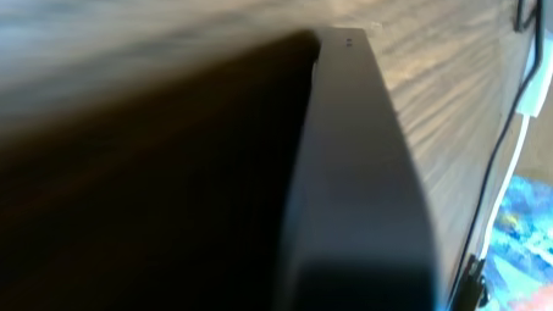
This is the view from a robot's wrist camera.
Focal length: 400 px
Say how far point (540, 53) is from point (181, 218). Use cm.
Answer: 44.3cm
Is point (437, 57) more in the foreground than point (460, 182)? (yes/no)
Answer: yes
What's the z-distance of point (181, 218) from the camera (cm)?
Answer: 6.2cm
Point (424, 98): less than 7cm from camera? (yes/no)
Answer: no
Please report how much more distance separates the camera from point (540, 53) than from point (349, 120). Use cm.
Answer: 32.8cm
